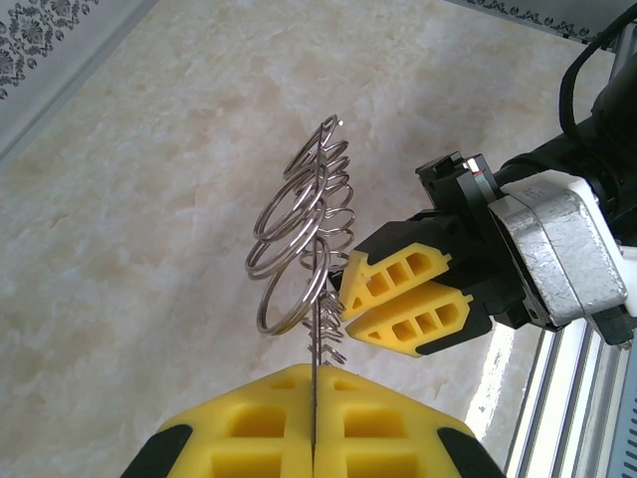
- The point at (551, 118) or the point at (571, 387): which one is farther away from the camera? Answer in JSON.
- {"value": "point at (551, 118)"}
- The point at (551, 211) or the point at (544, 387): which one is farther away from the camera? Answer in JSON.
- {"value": "point at (544, 387)"}
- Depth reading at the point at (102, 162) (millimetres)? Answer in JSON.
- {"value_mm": 529}
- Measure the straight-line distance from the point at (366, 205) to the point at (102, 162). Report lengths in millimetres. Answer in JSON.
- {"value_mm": 362}
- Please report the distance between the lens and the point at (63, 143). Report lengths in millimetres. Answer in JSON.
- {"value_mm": 542}
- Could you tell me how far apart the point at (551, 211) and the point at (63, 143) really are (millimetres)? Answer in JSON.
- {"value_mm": 609}
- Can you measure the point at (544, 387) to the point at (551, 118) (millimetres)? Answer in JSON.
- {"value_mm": 368}
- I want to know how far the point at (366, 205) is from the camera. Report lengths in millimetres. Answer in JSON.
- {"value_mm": 500}
